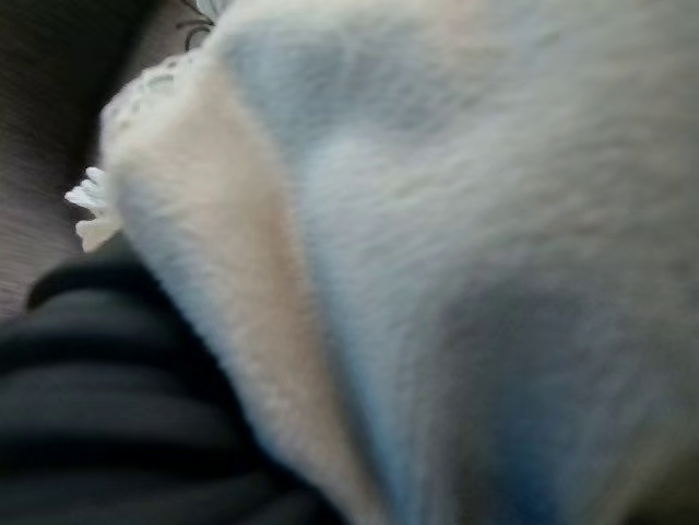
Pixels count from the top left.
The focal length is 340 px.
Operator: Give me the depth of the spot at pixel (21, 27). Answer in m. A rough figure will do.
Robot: 0.50
